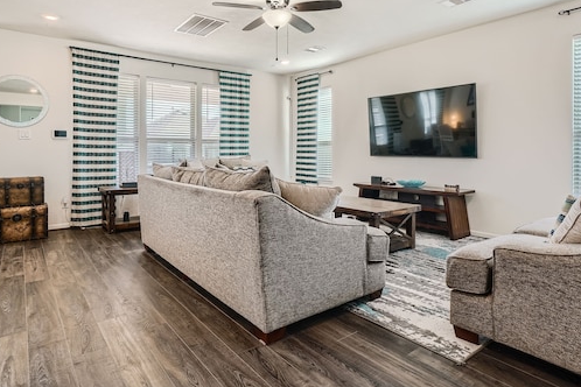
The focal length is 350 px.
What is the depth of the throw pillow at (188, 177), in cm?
291.0
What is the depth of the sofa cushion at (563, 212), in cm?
219.7
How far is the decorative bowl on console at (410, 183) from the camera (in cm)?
455.5
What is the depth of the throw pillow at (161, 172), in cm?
343.7
